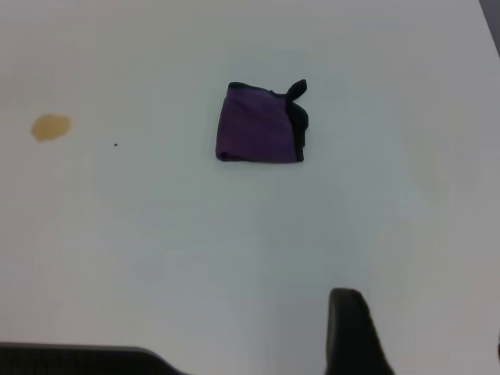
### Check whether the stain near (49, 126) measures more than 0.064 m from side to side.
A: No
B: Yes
A

